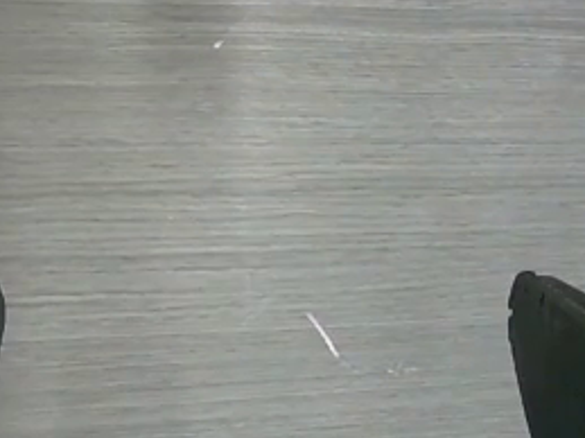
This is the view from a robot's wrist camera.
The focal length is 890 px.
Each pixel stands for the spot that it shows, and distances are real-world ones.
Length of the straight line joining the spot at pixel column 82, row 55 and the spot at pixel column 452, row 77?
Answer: roughly 13.9cm
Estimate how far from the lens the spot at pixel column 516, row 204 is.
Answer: 36.3cm.
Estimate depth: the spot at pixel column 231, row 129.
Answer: About 33.0cm from the camera.
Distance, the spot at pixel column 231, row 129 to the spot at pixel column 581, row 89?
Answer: 14.1cm or so.
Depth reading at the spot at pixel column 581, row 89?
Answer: Close to 35.3cm.
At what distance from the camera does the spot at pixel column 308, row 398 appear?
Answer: I'd say 37.1cm.
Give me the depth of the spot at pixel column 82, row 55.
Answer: 31.1cm from the camera.
